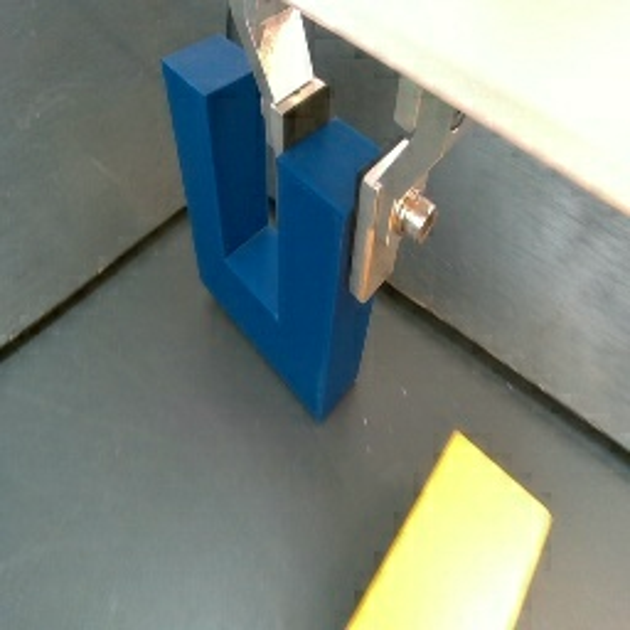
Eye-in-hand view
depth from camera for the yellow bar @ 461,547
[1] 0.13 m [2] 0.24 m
[1]
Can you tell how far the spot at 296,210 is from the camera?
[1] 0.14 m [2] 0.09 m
[1]
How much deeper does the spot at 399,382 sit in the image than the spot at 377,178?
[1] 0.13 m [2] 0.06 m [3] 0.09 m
[3]
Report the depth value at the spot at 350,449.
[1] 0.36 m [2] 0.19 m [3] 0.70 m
[2]
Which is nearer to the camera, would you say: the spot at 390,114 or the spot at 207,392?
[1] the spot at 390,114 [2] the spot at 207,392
[2]
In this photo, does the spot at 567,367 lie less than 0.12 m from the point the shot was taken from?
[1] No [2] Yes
[1]
